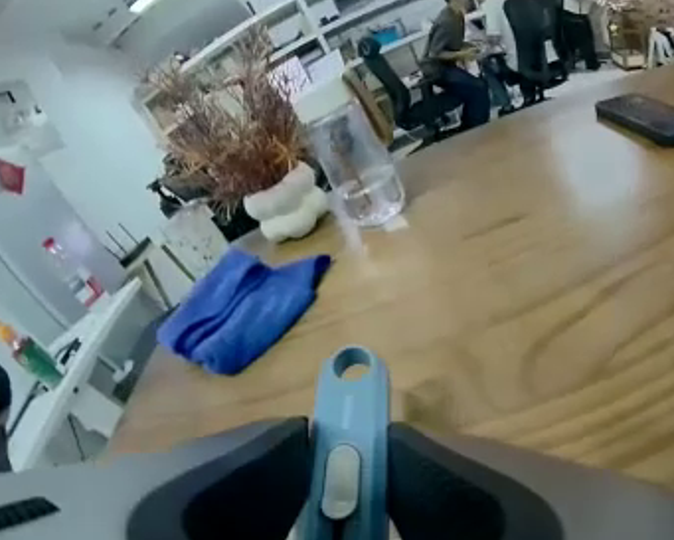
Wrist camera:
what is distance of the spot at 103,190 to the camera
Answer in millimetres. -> about 2007mm
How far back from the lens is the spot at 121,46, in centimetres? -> about 248.8cm
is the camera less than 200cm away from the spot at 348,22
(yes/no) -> no
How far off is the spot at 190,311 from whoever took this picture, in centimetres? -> about 29.7cm
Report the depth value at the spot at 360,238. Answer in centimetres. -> about 33.3cm
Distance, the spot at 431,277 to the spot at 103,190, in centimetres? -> about 268.6cm
